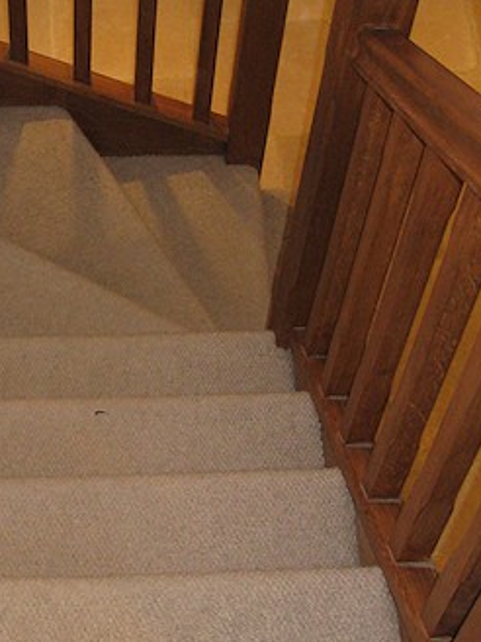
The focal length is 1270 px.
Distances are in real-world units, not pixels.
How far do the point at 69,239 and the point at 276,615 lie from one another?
1.53m

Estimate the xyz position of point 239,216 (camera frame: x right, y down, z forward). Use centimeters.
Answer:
(0, -28, 338)

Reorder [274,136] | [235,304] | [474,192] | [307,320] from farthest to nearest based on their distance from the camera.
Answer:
[274,136]
[235,304]
[307,320]
[474,192]

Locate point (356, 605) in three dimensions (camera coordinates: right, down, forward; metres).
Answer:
(0.15, 0.38, 1.82)

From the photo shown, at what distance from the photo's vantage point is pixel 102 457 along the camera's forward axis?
219cm

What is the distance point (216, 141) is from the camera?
11.3 feet

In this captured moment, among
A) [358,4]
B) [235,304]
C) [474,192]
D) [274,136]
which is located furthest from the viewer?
[274,136]

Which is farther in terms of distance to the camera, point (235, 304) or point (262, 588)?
point (235, 304)

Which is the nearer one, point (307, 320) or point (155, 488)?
point (155, 488)

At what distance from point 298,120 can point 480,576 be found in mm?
2637

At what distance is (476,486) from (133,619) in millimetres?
1582

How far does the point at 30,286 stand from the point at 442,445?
145 centimetres

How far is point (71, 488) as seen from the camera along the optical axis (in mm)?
2007

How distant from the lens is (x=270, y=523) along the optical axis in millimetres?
2013

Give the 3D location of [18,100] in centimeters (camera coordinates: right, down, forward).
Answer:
(-58, -58, 328)

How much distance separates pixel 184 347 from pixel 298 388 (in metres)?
0.25

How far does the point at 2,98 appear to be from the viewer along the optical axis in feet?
10.7

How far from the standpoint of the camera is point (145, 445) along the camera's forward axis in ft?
7.28

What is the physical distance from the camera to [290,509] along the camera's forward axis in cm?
202

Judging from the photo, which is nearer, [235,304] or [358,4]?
[358,4]

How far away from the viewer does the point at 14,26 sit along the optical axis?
10.2ft

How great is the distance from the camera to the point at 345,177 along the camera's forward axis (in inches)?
82.1

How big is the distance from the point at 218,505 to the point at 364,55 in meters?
0.73
